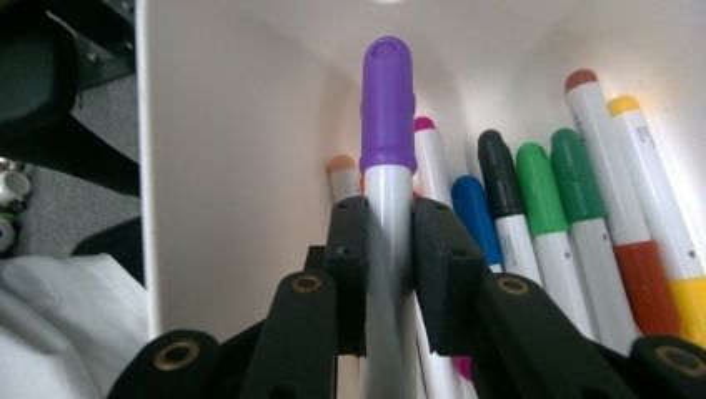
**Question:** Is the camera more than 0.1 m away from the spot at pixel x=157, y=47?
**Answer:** no

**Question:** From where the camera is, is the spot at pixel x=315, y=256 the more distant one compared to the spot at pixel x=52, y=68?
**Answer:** no

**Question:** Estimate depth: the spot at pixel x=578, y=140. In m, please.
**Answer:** 0.172 m

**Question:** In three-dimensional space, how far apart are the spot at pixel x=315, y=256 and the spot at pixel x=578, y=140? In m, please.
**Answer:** 0.150 m

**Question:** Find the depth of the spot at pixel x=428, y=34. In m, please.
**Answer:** 0.152 m

